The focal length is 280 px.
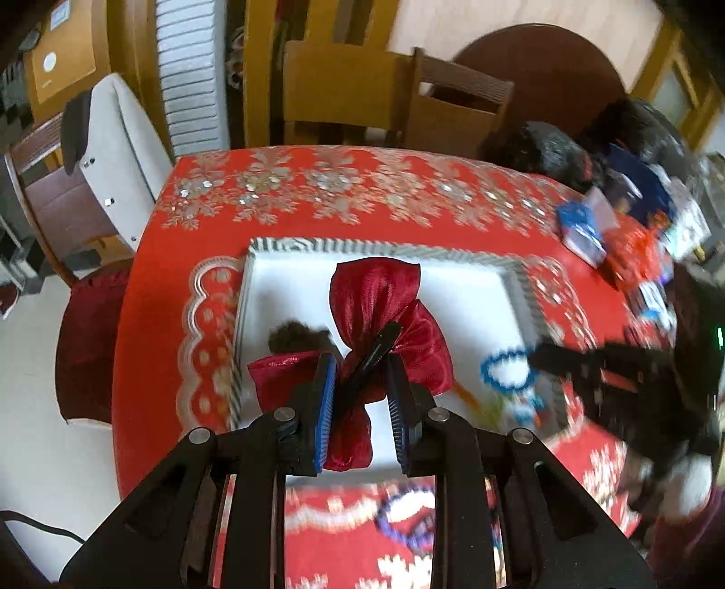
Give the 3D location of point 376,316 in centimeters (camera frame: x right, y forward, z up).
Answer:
(0.8, 13.7, -1.0)

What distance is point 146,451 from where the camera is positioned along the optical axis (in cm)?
16.9

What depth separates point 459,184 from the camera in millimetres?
447

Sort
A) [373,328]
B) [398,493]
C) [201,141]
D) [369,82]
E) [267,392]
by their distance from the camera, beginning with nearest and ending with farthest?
[267,392] < [373,328] < [398,493] < [369,82] < [201,141]

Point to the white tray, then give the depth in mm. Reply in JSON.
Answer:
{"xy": [281, 281], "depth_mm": 280}

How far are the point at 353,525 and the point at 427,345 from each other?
182mm

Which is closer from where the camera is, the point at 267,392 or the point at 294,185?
the point at 267,392

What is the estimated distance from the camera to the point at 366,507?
189 mm

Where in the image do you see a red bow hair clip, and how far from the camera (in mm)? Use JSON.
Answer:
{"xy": [385, 308], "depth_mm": 137}

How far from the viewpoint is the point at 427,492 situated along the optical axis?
0.658 feet

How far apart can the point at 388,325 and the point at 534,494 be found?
9.2 centimetres

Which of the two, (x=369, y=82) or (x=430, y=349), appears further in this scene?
(x=369, y=82)

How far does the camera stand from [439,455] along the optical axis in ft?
0.209

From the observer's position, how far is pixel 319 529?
0.562 ft

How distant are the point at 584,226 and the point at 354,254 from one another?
472 millimetres

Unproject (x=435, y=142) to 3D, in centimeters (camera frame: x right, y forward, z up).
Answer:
(24.5, 77.8, 49.5)

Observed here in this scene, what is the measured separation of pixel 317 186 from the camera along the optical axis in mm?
370

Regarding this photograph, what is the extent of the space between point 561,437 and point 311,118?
0.949 metres

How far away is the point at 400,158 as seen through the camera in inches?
17.79
